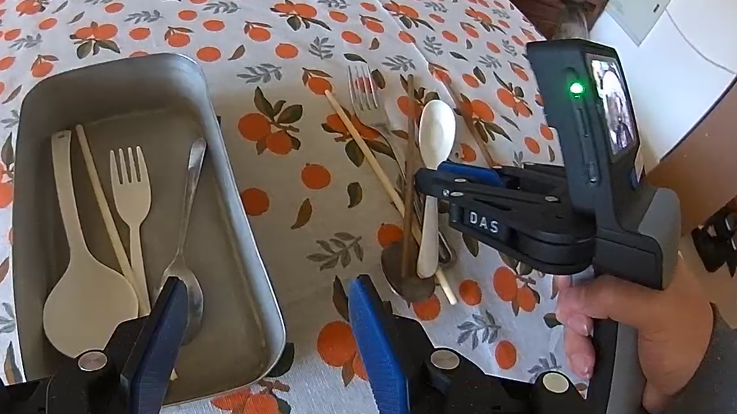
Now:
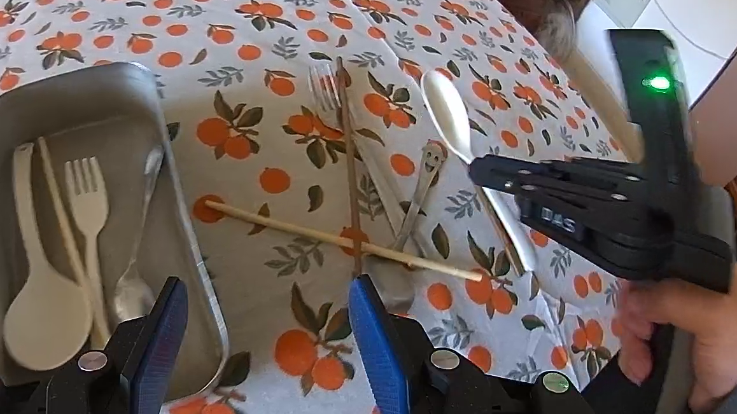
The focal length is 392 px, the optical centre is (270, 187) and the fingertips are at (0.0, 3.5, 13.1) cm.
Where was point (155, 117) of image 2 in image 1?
[200, 110]
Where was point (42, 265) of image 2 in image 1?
[83, 254]
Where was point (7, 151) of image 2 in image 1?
[44, 138]
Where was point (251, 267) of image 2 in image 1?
[294, 260]
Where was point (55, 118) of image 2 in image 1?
[93, 107]
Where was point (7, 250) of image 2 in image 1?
[45, 238]
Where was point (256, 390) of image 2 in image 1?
[299, 381]
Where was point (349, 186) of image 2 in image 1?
[386, 184]
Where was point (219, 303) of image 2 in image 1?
[276, 293]
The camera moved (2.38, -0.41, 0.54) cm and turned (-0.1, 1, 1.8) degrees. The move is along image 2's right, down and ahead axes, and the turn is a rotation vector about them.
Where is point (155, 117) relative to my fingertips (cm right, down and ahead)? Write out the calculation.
In image 1: (200, 110)
Lens distortion: too large to triangulate
Depth by eye ~ 26.7 cm
Right of the camera ~ -8.1 cm
Down from the camera ~ -4.9 cm
Offset = (right, down, depth) - fingertips = (-8.1, -4.9, 26.7) - (0.0, 3.5, 13.1) = (-8.1, -8.4, 13.6) cm
Between the fingers? no
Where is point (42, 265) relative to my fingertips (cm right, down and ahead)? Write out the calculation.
In image 1: (83, 254)
Lens distortion: too large to triangulate
Depth by eye ~ 20.1 cm
Right of the camera ~ -13.5 cm
Down from the camera ~ 4.6 cm
Offset = (right, down, depth) - fingertips = (-13.5, 4.6, 20.1) - (0.0, 3.5, 13.1) = (-13.5, 1.1, 7.0) cm
Between the fingers? no
